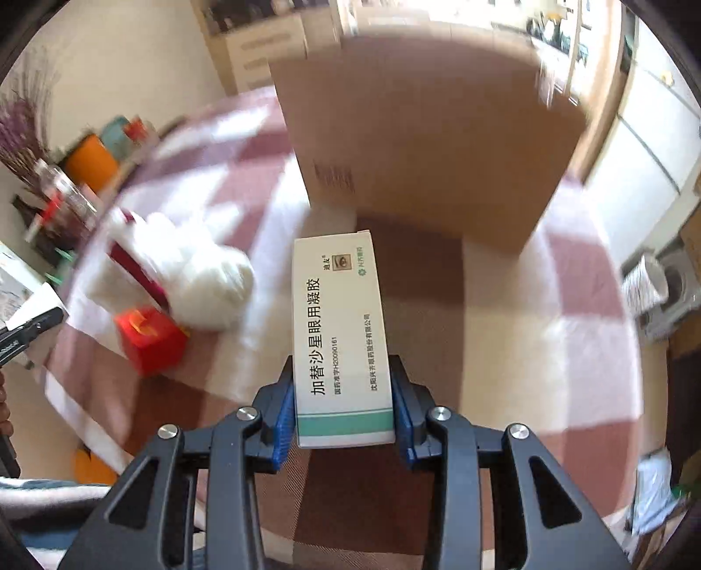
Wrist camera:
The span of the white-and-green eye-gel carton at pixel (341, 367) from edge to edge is 3.5cm.
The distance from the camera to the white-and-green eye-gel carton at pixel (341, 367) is 9.7cm.
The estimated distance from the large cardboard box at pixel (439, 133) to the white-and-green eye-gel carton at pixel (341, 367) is 17.1cm.
